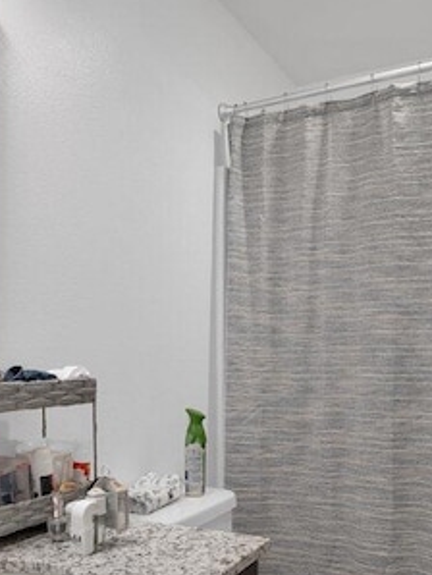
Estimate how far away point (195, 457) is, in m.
1.82
